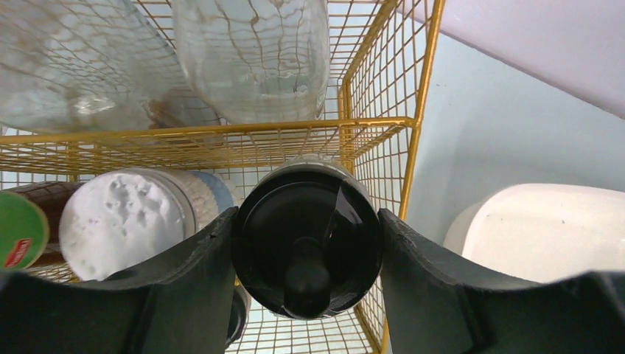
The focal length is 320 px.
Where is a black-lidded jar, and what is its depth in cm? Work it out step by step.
Position in the image: (309, 243)
Edges: (251, 192), (366, 291)
Apparent span = √((366 - 251)² + (291 - 192)²) = 152 px
Actual span ≈ 5.9 cm
Depth = focal length · actual span / apparent span = 320 · 5.9 / 152 = 12.4 cm
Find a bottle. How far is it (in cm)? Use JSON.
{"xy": [253, 44], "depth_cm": 11.8}
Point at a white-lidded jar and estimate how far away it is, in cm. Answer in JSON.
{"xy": [139, 208], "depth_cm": 14.3}
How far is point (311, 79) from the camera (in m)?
0.14
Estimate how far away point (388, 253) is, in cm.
12.3
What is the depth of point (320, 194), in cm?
12.1
